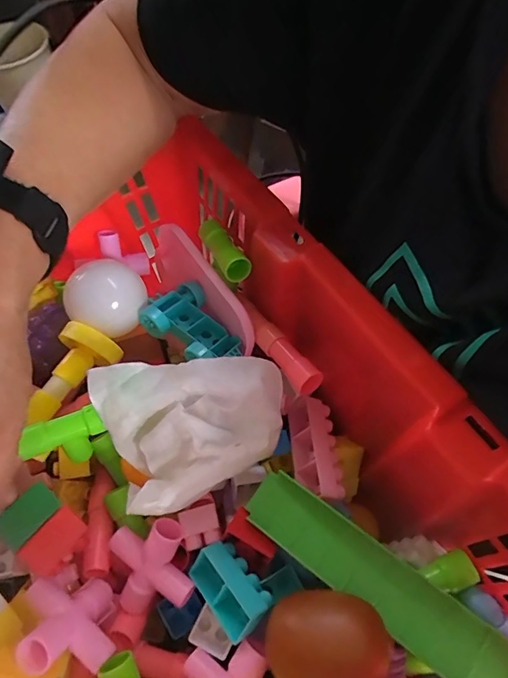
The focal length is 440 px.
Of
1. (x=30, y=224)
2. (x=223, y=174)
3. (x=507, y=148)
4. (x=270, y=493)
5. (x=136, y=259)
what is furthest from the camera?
(x=136, y=259)

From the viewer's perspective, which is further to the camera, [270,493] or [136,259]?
[136,259]

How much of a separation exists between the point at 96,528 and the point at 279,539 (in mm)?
119

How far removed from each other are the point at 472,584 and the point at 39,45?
4.595 feet

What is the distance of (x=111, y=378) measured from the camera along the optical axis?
258mm

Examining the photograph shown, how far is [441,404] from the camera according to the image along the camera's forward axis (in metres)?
0.21

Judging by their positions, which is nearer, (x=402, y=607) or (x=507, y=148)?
(x=507, y=148)

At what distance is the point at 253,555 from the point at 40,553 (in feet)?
0.40

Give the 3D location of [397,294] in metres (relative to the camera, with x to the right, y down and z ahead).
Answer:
(0.075, -0.023, 0.227)

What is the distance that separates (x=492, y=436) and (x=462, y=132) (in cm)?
13.7

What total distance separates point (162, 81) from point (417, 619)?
0.36m

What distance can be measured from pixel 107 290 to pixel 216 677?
0.25 metres

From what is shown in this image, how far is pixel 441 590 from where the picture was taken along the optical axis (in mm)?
244

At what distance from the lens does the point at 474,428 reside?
209 mm

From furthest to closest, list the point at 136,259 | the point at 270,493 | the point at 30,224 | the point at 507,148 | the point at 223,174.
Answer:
the point at 136,259 → the point at 223,174 → the point at 270,493 → the point at 30,224 → the point at 507,148

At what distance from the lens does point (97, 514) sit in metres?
0.29

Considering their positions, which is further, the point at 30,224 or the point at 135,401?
the point at 135,401

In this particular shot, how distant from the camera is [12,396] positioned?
0.688 ft

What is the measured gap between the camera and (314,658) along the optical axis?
21.5 centimetres

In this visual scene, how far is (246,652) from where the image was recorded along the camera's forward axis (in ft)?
0.78

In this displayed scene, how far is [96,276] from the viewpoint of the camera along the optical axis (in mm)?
318

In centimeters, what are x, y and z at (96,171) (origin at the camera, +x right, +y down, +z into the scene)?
(-9.5, -10.1, 26.7)

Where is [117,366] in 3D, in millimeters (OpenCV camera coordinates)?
(-81, 17, 261)
